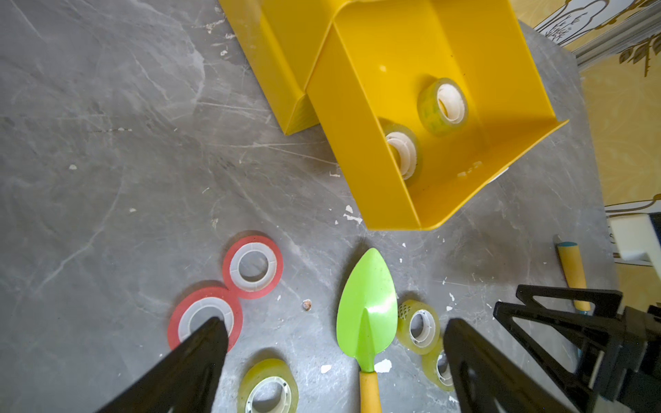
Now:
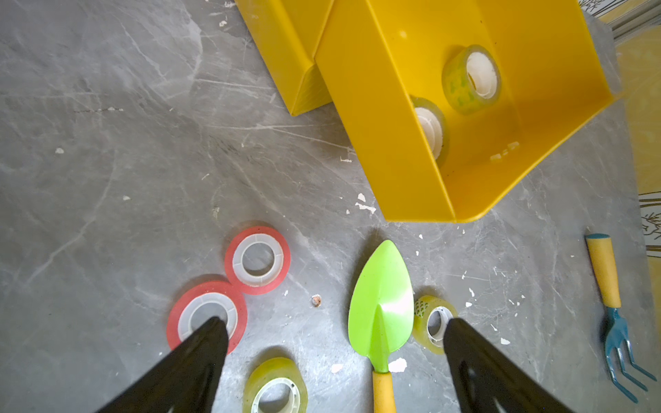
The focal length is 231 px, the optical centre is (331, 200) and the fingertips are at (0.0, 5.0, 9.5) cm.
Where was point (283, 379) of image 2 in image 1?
[276, 378]
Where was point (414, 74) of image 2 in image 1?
[392, 103]
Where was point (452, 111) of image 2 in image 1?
[426, 133]
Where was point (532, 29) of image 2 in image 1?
[492, 65]
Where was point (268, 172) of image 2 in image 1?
[263, 186]
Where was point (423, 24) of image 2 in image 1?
[401, 59]
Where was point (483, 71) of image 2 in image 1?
[453, 99]
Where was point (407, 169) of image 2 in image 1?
[382, 186]
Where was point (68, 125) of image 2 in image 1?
[81, 143]
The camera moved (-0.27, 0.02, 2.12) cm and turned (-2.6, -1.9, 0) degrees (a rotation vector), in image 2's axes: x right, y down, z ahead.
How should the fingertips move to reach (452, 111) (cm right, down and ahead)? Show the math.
Same point in image 1: (426, 133)
Lens distortion: small
Without the rotation = (426, 133) rotated by (2.6, 1.9, 0) degrees = (437, 120)
Parallax in x = 437 − 452 = -15 px
Pixels from centre = 437 − 331 = 106 px
Depth = (focal length × move right − pixels from centre × move ahead) / parallax = (231 × (-0.27) − 106 × 2.12) / (-15) = (-62.37 − 224.72) / (-15) = -287.09 / (-15) = 19.1 cm
Right of the camera ≈ 10.0 cm
Down from the camera ≈ -6.9 cm
From the fingertips = (right, down, depth) − fingertips = (10.0, -6.9, 19.1) − (0.0, 5.0, 9.5) = (10.0, -11.9, 9.6) cm
If I closed now, would that point be between the fingertips? no
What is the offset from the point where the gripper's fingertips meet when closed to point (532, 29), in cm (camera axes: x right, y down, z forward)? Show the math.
Same point in image 1: (492, 65)
Lens distortion: small
Without the rotation = (492, 65) rotated by (2.6, 1.9, 0) degrees = (509, 47)
Parallax in x = 509 − 532 = -23 px
Pixels from centre = 509 − 331 = 178 px
Depth = (focal length × move right − pixels from centre × move ahead) / parallax = (231 × (-0.27) − 178 × 2.12) / (-23) = (-62.37 − 377.36) / (-23) = -439.73 / (-23) = 19.1 cm
Right of the camera ≈ 16.7 cm
Down from the camera ≈ -13.3 cm
From the fingertips = (right, down, depth) − fingertips = (16.7, -13.3, 19.1) − (0.0, 5.0, 9.5) = (16.7, -18.3, 9.6) cm
If I closed now, would that point be between the fingertips? no
